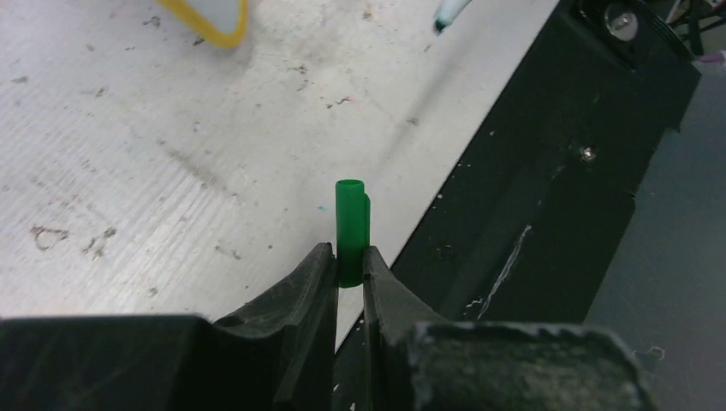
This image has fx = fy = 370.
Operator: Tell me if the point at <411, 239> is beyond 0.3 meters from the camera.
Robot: No
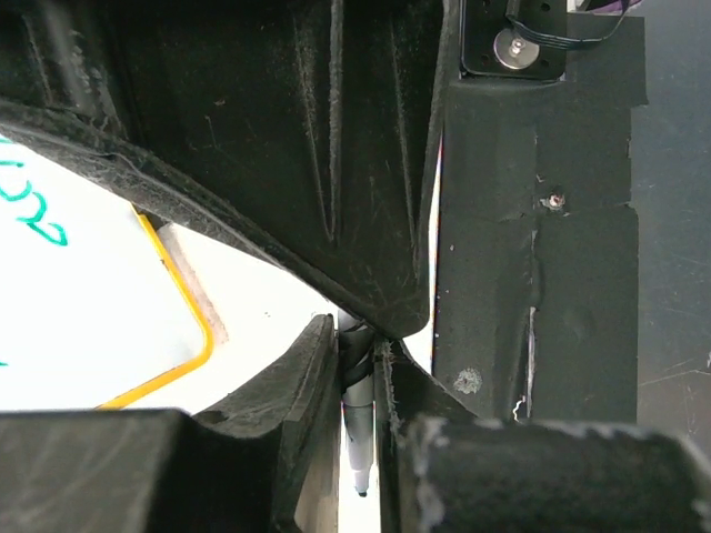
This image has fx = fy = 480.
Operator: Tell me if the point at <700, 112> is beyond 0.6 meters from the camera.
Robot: No
